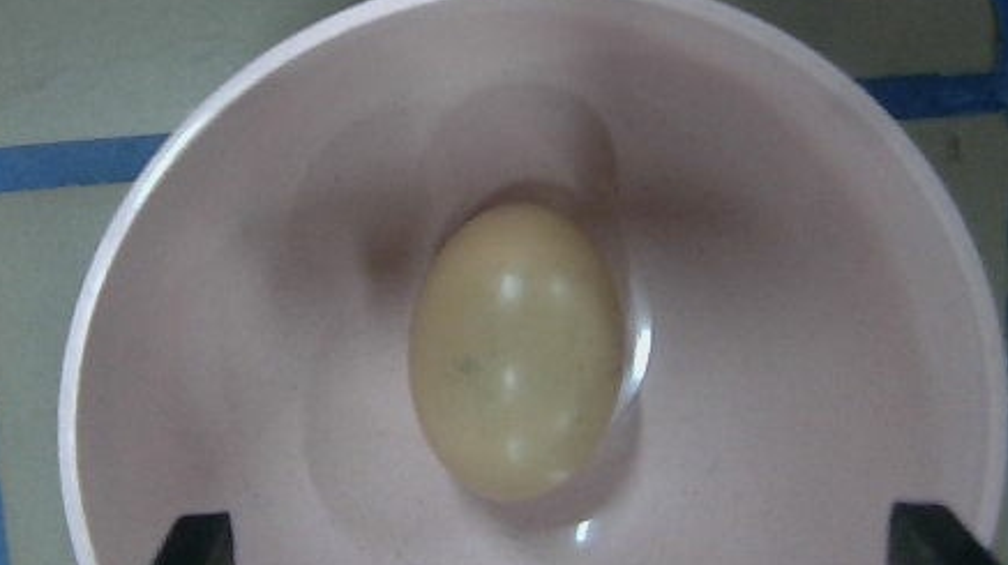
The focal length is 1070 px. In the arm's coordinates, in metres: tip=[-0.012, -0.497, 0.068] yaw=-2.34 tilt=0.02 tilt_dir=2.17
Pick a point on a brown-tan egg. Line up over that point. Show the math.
Brown-tan egg: at (515, 347)
Where the gripper would land: (537, 435)
Offset right in the image ≈ -0.003 m
Offset up in the image ≈ 0.016 m
Image right, in the arm's axes = (cos(yaw), sin(yaw)) = (cos(-2.34), sin(-2.34)) = (-0.696, -0.718)
Image up, in the arm's axes = (-sin(yaw), cos(yaw)) = (0.718, -0.696)
Move = offset right × image right + offset up × image up = -0.003 × (-0.696, -0.718) + 0.016 × (0.718, -0.696) = (0.014, -0.009) m
New position = tip + move = (-0.012, -0.497) + (0.014, -0.009) = (0.002, -0.506) m
Distance to move = √(0.014² + (-0.009)²) = 0.017 m
Lined up already (within 0.02 m)? 0.017 < 0.02, so yes
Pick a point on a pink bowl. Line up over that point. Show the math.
Pink bowl: at (813, 287)
Where the gripper would land: (537, 435)
Offset right in the image ≈ 0.054 m
Offset up in the image ≈ 0.025 m
Image right, in the arm's axes = (cos(yaw), sin(yaw)) = (cos(-2.34), sin(-2.34)) = (-0.696, -0.718)
Image up, in the arm's axes = (-sin(yaw), cos(yaw)) = (0.718, -0.696)
Move = offset right × image right + offset up × image up = 0.054 × (-0.696, -0.718) + 0.025 × (0.718, -0.696) = (-0.020, -0.056) m
New position = tip + move = (-0.012, -0.497) + (-0.020, -0.056) = (-0.032, -0.553) m
Distance to move = √((-0.020)² + (-0.056)²) = 0.059 m
Lined up already (within 0.02 m)? 0.059 ≥ 0.02, so no
